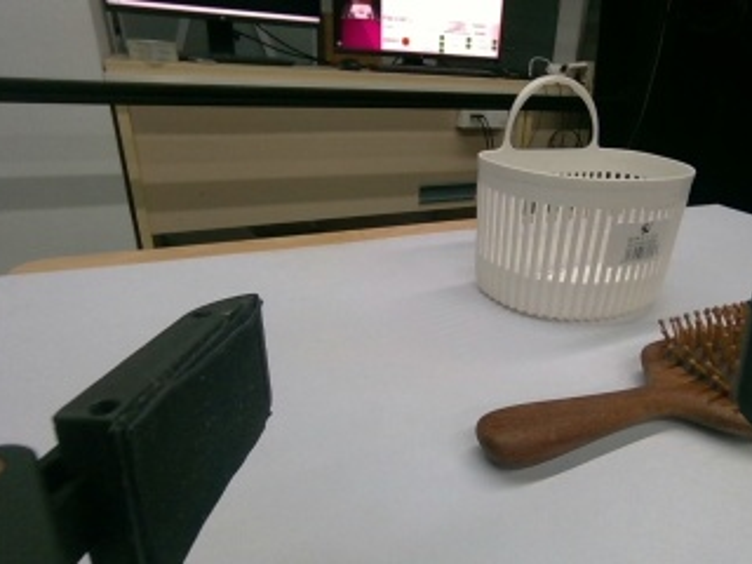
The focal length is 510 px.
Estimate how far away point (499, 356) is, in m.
0.31
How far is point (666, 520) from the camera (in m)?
0.20
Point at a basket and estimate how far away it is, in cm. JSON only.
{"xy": [579, 205], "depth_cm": 31.4}
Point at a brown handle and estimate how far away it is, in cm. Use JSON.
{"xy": [529, 431], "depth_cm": 22.1}
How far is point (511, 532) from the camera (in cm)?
19.1
